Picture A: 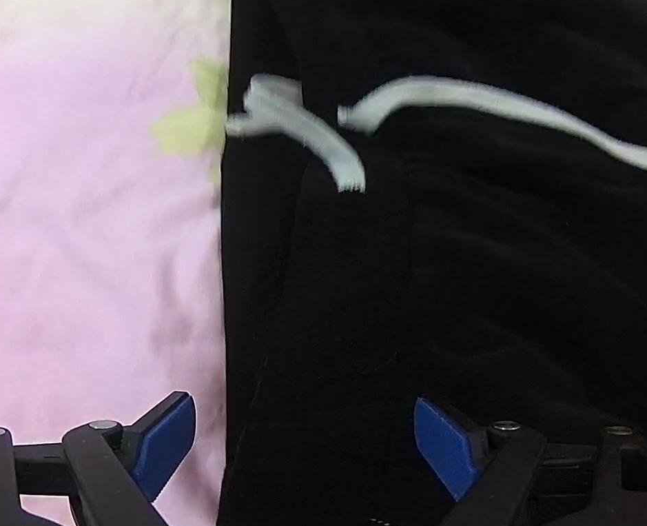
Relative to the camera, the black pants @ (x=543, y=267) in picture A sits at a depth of 203 millimeters.
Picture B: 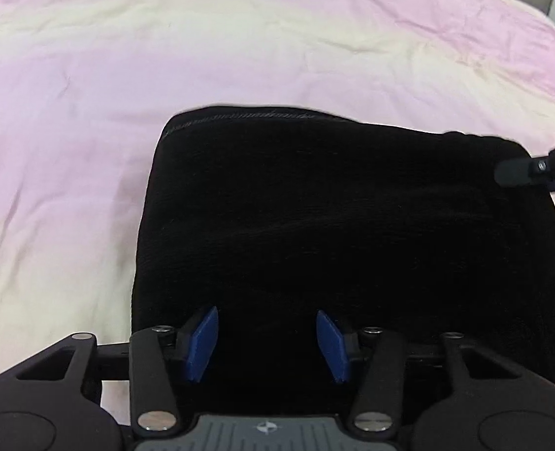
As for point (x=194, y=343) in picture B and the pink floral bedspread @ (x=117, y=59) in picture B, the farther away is the pink floral bedspread @ (x=117, y=59) in picture B.
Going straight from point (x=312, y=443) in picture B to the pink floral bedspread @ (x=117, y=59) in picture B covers 410 millimeters.
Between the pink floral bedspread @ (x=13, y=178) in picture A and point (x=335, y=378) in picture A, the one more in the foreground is point (x=335, y=378) in picture A.
